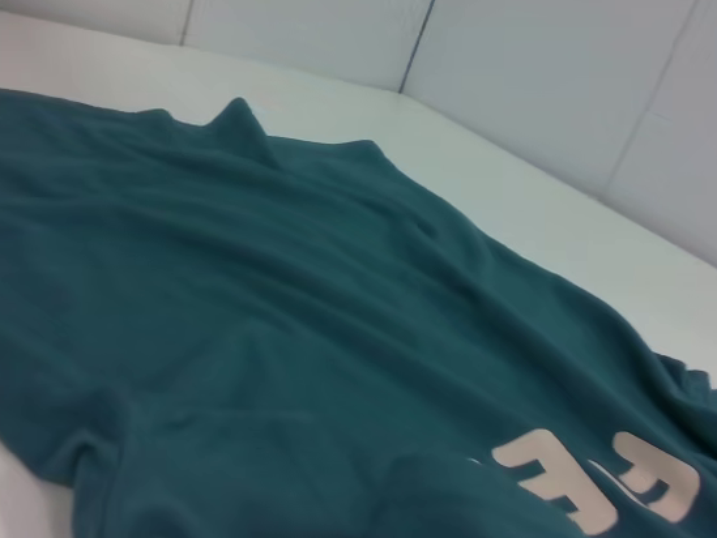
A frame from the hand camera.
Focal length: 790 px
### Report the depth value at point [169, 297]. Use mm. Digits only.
394

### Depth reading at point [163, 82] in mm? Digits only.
795

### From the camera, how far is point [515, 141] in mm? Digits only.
1098

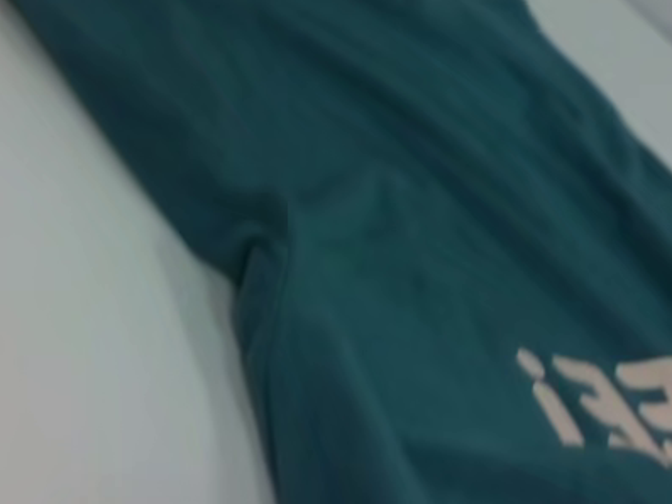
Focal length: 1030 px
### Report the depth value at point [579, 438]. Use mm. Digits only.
376

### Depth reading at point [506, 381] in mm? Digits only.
376

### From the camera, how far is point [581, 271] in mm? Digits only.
476

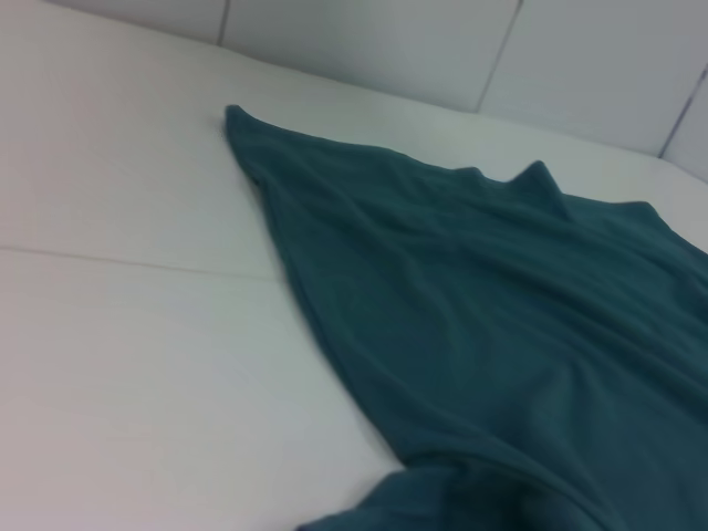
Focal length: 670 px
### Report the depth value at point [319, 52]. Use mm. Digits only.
916

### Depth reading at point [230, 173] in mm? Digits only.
514

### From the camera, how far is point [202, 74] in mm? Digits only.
738

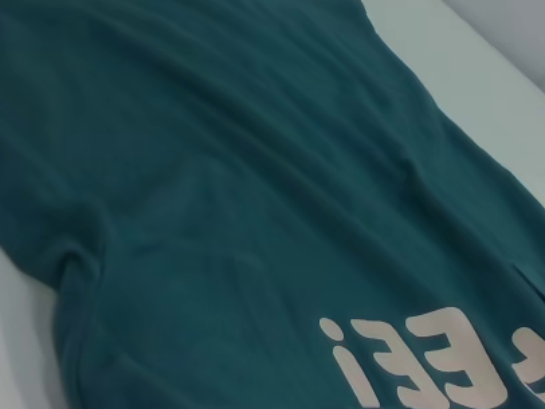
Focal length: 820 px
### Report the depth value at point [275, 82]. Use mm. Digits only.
566

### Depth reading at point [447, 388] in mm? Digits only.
379

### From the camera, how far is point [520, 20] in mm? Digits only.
1053

